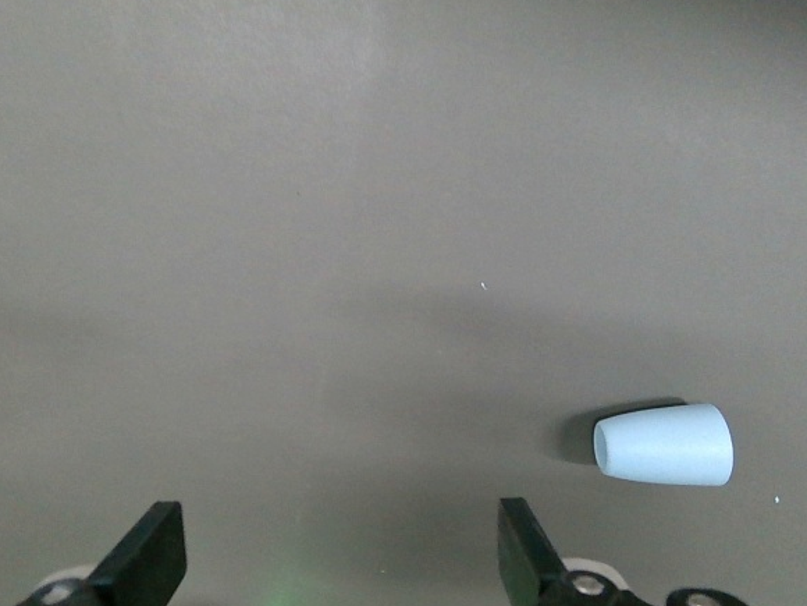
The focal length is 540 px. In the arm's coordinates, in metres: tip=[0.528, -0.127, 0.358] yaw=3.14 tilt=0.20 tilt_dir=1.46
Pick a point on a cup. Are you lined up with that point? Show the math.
Cup: at (665, 445)
Going straight down, the gripper lands at: (373, 286)
Error right in the image ≈ 0.266 m
Error up in the image ≈ -0.141 m
Image right, in the arm's axes = (cos(yaw), sin(yaw)) = (cos(3.14), sin(3.14)) = (-1.000, 0.002)
Image up, in the arm's axes = (-sin(yaw), cos(yaw)) = (-0.002, -1.000)
Move = error right × image right + error up × image up = 0.266 × (-1.000, 0.002) + (-0.141) × (-0.002, -1.000) = (-0.266, 0.142) m
New position = tip + move = (0.528, -0.127) + (-0.266, 0.142) = (0.262, 0.015) m
Length of the move = √((-0.266)² + 0.142²) = 0.302 m
Lined up (within 0.02 m)? 0.302 ≥ 0.02, so no
